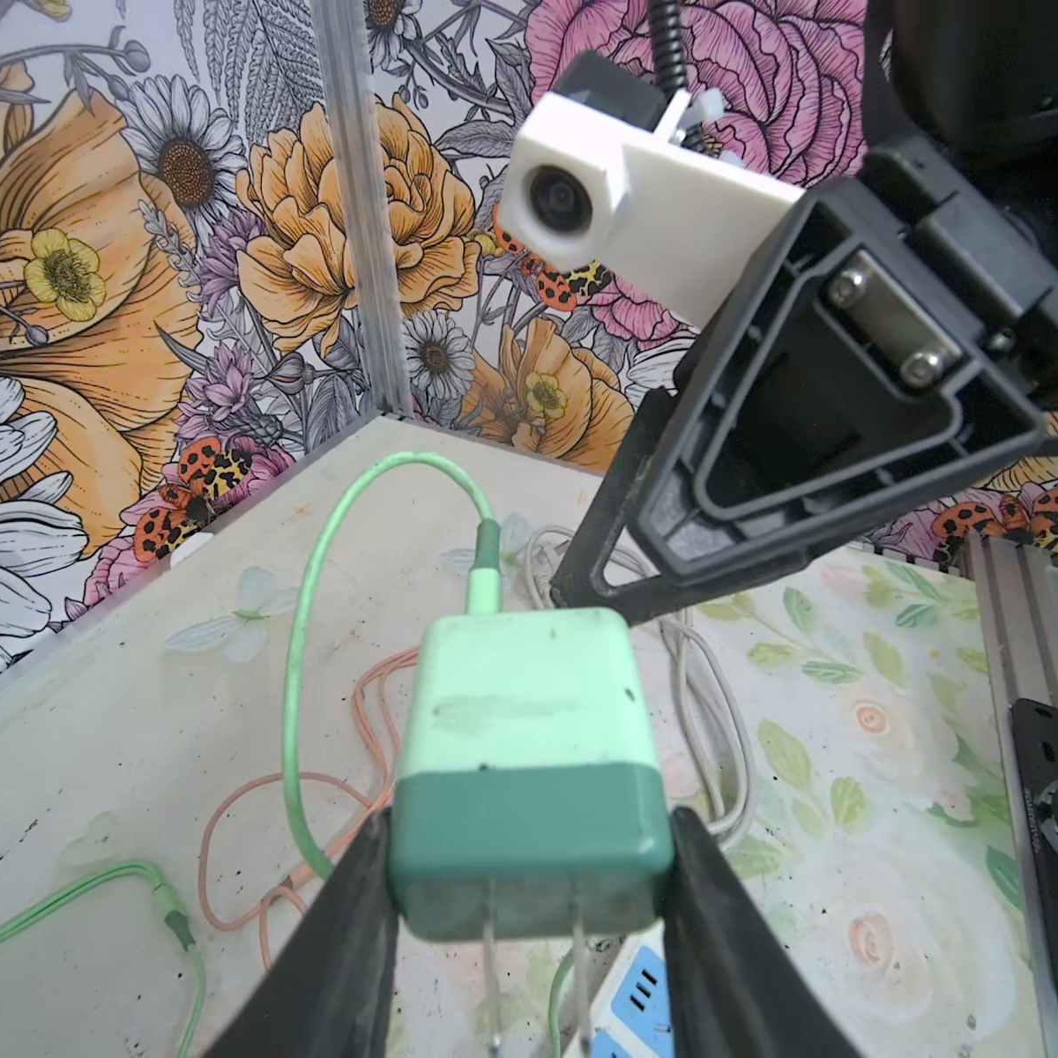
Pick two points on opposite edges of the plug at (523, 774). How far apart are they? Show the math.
Actual span ~ 3.9 cm
Edge pixels: (398, 780), (659, 768)
Span in pixels = sqrt((659 - 398)**2 + (780 - 768)**2) = 261 px
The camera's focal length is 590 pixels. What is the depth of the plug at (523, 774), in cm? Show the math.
Distance from the camera = focal length * actual span / span in pixels = 590 * 3.9 / 261 = 8.8 cm
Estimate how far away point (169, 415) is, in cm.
58.9
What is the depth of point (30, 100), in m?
0.432
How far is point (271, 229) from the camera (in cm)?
64.0
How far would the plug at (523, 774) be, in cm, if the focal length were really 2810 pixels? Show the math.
Distance from the camera = focal length * actual span / span in pixels = 2810 * 3.9 / 261 = 42.0 cm
